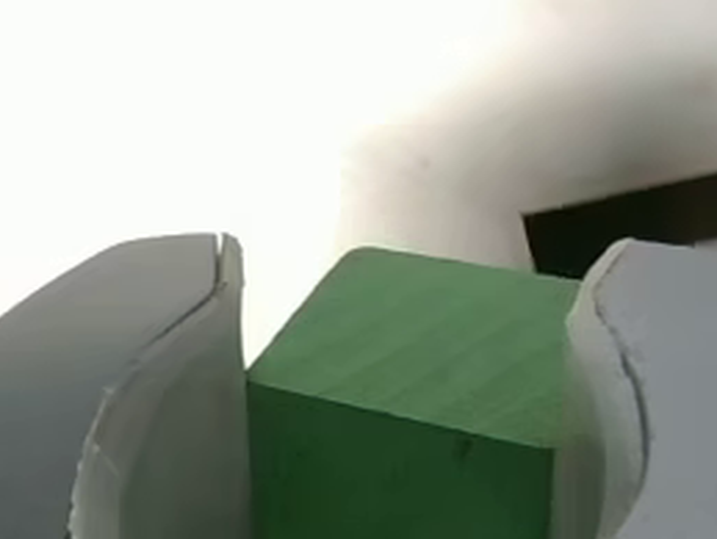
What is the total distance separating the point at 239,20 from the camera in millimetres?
270

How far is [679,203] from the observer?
27.8 centimetres

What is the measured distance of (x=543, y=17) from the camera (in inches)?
10.32

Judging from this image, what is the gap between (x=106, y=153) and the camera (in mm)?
290

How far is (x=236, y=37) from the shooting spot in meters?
0.27

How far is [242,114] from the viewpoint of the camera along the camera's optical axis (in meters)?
0.28

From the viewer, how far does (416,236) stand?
0.29m

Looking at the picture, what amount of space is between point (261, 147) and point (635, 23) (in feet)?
0.31

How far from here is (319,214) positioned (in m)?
0.29

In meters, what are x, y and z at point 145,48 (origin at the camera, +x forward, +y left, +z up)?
(0.276, 0.055, 0.056)

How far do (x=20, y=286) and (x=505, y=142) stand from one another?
0.14 meters

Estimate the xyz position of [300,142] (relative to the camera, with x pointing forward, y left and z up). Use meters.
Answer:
(0.282, 0.016, 0.033)

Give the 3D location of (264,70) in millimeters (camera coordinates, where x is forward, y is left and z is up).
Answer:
(275, 24, 50)

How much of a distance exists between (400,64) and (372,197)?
0.117ft

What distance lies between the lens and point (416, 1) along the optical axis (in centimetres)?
26.4

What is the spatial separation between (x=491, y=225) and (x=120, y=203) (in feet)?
0.33
